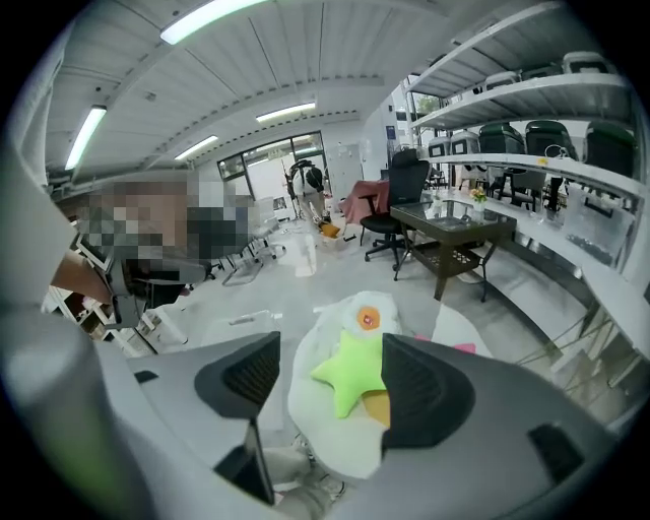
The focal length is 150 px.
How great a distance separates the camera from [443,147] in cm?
114.2

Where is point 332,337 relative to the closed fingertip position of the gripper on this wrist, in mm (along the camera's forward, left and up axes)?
(646, -15, -331)

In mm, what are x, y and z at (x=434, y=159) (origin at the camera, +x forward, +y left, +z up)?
(1135, -981, 990)

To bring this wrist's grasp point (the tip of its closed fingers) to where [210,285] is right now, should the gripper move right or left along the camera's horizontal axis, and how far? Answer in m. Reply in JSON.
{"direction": "left", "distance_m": 1.766}

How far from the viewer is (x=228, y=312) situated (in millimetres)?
1358

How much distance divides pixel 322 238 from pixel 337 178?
303.4cm

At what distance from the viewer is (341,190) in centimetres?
429.7

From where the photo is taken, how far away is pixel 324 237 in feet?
6.412

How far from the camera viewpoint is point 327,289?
1.432m

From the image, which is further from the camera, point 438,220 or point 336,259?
point 336,259

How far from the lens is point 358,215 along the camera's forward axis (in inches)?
78.38

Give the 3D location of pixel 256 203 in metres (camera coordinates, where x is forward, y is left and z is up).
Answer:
(2.398, 1.284, 1.039)

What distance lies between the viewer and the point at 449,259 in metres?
0.687

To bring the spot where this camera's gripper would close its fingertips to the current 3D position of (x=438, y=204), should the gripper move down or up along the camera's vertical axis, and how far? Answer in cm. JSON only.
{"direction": "up", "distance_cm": 46.8}

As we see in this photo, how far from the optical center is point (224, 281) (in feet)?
6.264

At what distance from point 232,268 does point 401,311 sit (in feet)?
8.297

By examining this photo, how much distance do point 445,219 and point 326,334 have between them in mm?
857

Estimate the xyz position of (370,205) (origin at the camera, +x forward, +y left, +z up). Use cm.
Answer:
(170.4, -45.9, 68.1)

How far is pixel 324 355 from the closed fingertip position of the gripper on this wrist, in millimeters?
668

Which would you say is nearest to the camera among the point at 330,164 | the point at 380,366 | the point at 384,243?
the point at 380,366

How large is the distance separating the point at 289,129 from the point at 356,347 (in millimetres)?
5628

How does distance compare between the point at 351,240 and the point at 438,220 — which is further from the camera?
the point at 351,240

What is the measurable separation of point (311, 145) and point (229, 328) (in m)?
5.394

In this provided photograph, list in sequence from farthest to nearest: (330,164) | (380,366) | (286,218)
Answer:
(286,218)
(330,164)
(380,366)

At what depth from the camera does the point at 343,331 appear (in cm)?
75.8

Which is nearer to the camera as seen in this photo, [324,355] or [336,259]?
[324,355]

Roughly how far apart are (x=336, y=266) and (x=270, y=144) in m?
4.957
